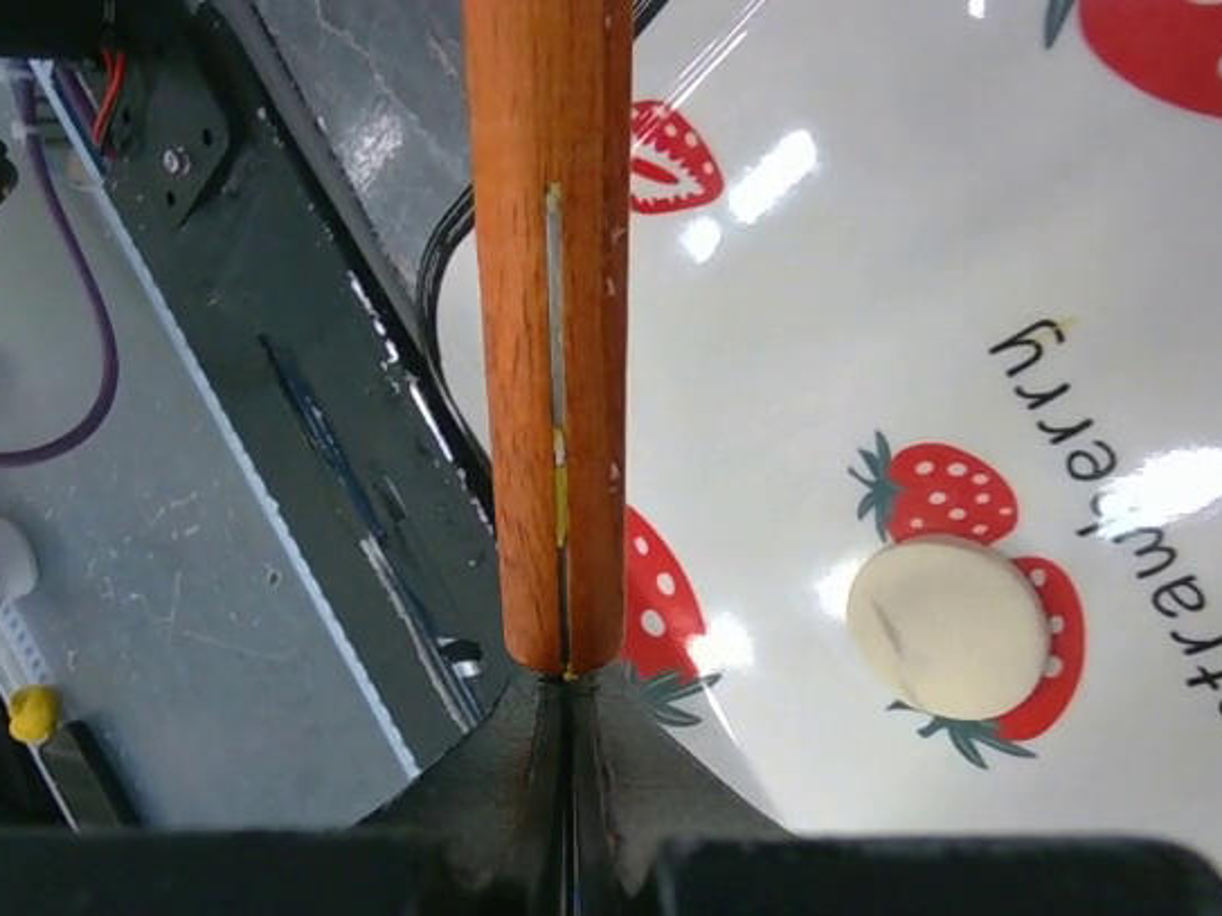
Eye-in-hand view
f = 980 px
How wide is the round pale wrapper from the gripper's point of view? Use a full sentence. The round pale wrapper measures 53 mm across.
